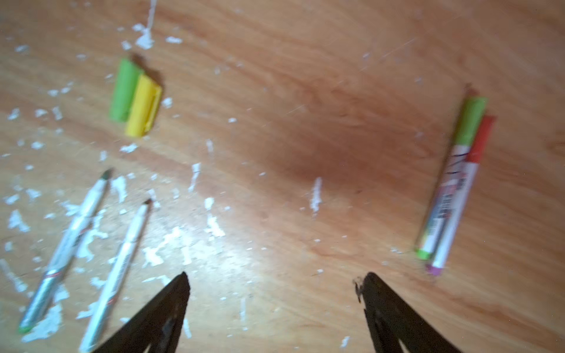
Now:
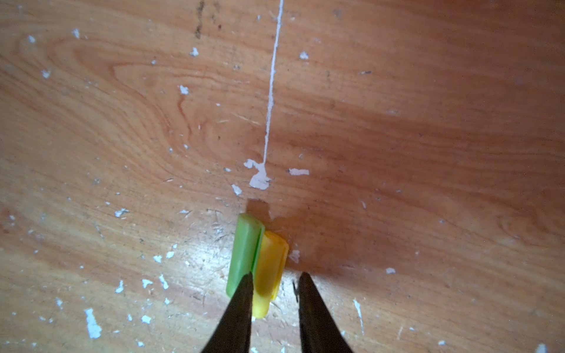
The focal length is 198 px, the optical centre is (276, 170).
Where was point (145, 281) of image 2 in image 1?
[39, 111]
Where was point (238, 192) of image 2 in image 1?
[127, 48]
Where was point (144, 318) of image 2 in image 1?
[35, 144]
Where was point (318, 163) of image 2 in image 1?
[188, 36]
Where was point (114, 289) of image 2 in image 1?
[7, 116]
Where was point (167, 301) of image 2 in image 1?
[59, 130]
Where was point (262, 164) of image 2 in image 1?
[147, 29]
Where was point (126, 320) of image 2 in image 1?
[17, 145]
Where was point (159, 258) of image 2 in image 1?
[55, 92]
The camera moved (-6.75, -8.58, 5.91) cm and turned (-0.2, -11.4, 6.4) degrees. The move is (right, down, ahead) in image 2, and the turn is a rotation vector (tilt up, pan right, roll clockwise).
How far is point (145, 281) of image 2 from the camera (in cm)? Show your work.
Match in image 1: (39, 111)
Lens distortion: small, but non-square pixels can throw off triangulation
Depth ≈ 11.9 cm
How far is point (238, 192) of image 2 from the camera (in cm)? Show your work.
Match in image 1: (127, 48)
Lens distortion: small, but non-square pixels can throw off triangulation
Depth ≈ 10.7 cm
